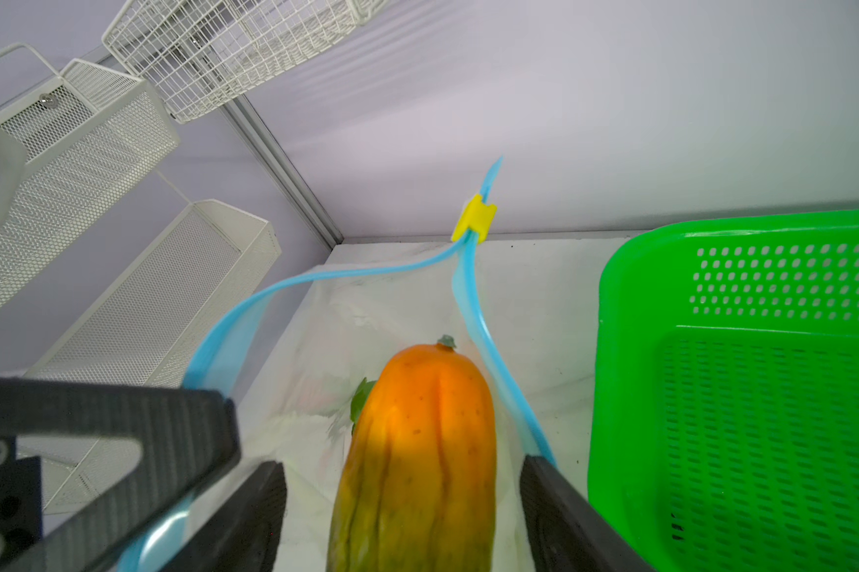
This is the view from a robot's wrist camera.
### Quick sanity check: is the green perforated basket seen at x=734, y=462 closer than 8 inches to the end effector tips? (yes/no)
No

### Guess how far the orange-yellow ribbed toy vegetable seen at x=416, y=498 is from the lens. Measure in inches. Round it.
Around 3 inches

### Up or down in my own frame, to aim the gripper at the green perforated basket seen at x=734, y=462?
Down

